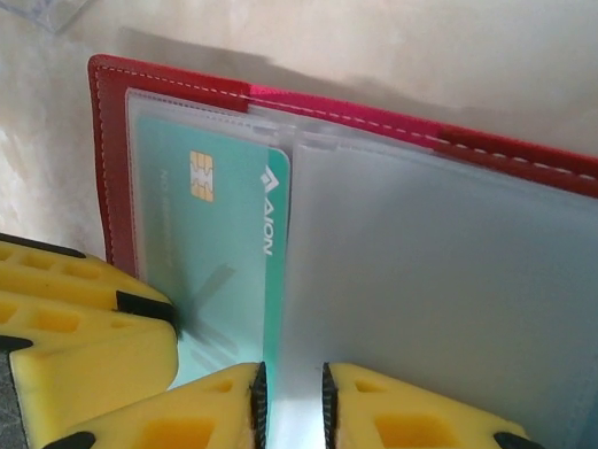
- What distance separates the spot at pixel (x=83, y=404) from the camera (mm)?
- approx. 92 millimetres
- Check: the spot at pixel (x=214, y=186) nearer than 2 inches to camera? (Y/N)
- N
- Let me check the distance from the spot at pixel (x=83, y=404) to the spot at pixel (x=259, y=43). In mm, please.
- approx. 86 millimetres
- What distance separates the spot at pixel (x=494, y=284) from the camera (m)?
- approx. 0.076 metres
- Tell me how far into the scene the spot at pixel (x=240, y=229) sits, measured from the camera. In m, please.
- approx. 0.106 metres
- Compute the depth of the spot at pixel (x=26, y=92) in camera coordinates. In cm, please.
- approx. 18.4 centimetres
